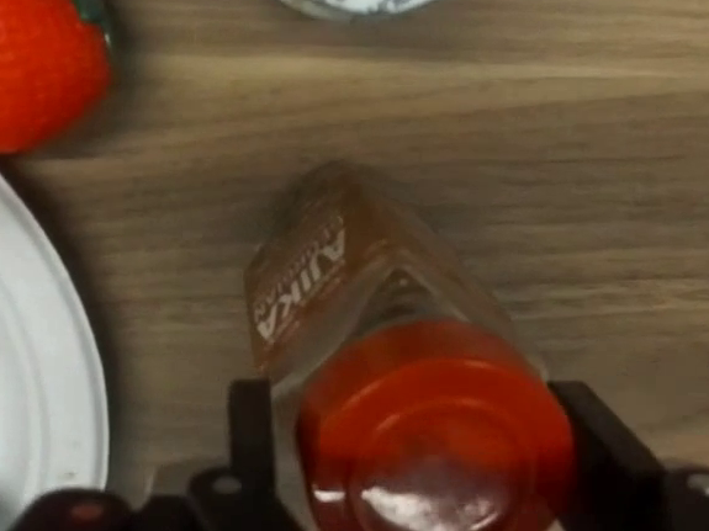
depth at the point at 333,500 (inches)	5.7
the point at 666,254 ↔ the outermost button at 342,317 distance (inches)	No outermost button in view
the point at 414,169 camera distance (inches)	9.5
spice bottle position in the image	408,375
pixel of the red cap	427,455
